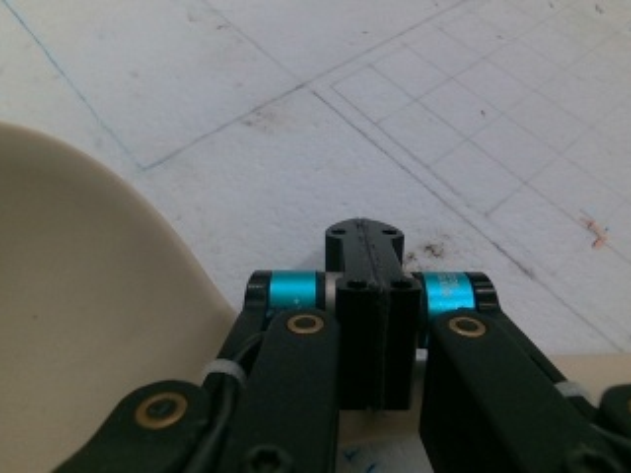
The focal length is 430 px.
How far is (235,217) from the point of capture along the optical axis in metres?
0.124

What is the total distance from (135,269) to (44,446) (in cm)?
3.9

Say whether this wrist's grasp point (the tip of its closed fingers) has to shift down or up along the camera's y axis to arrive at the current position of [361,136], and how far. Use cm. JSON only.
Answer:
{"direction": "up", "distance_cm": 4.1}

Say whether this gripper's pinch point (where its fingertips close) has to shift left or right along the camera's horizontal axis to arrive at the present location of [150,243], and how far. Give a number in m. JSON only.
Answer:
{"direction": "left", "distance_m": 0.050}

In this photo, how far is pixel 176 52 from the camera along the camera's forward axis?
0.162 metres

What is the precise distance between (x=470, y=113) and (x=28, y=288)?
142 millimetres

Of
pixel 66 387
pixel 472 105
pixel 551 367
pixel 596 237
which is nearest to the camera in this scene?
pixel 551 367

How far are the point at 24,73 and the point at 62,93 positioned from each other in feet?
0.062

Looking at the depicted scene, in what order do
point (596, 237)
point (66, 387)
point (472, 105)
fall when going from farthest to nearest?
point (472, 105)
point (596, 237)
point (66, 387)

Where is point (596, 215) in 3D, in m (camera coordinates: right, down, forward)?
(0.085, -0.006, 0.128)

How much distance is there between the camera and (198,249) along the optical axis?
10.9cm

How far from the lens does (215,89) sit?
0.499ft

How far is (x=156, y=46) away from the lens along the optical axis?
0.164 m

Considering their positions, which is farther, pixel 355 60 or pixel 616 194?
pixel 355 60

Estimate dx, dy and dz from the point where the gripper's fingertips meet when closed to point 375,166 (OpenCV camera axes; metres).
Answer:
(0.008, -0.030, 0.022)

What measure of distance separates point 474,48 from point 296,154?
0.298 feet

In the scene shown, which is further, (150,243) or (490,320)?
(150,243)

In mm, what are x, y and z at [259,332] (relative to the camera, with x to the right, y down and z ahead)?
(-10, 17, 75)

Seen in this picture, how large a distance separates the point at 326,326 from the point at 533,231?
0.276 ft

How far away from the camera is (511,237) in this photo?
0.405 ft

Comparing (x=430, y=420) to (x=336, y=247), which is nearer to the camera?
(x=430, y=420)

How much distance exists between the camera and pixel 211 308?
0.094 m

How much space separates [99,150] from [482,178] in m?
0.121

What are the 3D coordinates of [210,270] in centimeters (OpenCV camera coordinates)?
(-2.5, 0.8, 10.0)

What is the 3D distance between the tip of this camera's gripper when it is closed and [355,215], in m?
0.018

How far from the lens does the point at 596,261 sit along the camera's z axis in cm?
12.0

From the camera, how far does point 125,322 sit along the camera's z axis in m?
0.094
